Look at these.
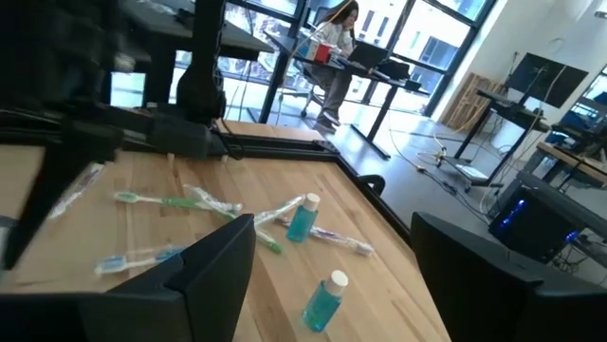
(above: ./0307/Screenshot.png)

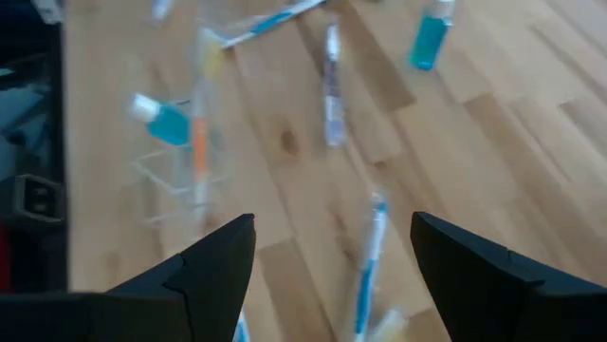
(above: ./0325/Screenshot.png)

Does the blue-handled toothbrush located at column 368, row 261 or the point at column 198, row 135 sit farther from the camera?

point at column 198, row 135

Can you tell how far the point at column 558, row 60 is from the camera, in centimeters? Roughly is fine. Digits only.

35

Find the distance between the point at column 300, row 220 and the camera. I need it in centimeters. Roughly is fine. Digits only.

30

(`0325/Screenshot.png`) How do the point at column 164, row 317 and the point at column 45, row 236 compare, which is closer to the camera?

point at column 164, row 317

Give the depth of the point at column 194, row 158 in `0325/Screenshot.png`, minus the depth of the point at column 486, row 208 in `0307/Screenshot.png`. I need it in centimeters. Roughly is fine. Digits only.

-287

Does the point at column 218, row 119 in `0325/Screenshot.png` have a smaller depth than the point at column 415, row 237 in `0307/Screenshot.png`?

No

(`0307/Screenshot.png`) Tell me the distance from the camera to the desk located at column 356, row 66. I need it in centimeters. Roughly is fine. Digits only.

267

